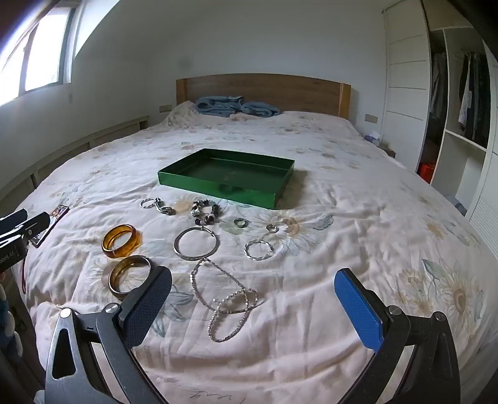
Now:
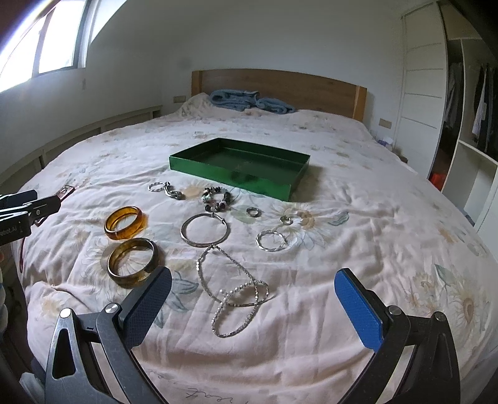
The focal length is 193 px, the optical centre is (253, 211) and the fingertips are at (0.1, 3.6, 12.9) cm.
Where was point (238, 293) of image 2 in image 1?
[230, 301]
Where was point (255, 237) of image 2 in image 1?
[243, 247]
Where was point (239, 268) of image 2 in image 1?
[230, 278]
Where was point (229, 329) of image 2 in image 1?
[224, 334]
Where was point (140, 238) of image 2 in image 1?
[136, 255]
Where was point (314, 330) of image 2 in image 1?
[302, 331]
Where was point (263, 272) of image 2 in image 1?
[252, 280]
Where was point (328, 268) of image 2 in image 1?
[314, 272]
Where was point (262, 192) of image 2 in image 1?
[248, 201]
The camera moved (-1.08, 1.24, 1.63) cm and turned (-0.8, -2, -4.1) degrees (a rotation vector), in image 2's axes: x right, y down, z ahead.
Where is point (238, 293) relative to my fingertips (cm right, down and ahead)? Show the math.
Same point in image 1: (230, 301)
Lens distortion: small
Without the rotation = (230, 301) rotated by (0.8, 2, 4.1) degrees = (231, 296)
Disparity in x = 231 - 238 = -7 px, too small to triangulate
Depth by eye ≈ 18.9 cm
Right of the camera ≈ -1.6 cm
Down from the camera ≈ 8.6 cm
Offset = (right, down, depth) - fingertips = (-1.6, 8.6, 18.9) - (0.1, 3.6, 12.9) = (-1.7, 5.0, 6.0) cm
Would the fingertips close on that exact spot? no
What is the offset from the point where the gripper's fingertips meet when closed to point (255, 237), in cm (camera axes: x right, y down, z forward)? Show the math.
Same point in image 1: (243, 247)
Lens distortion: small
Without the rotation = (243, 247) rotated by (0.8, 2, 4.1) degrees = (247, 244)
Disparity in x = 247 - 255 = -8 px, too small to triangulate
Depth by eye ≈ 26.3 cm
Right of the camera = (x - centre x) · depth / focal length = (255 - 253) · 26.3 / 193 = 0.3 cm
Down from the camera = (y - centre y) · depth / focal length = (237 - 211) · 26.3 / 193 = 3.5 cm
Offset = (right, down, depth) - fingertips = (0.3, 3.5, 26.3) - (0.1, 3.6, 12.9) = (0.2, -0.1, 13.4) cm
Would the fingertips close on that exact spot? no
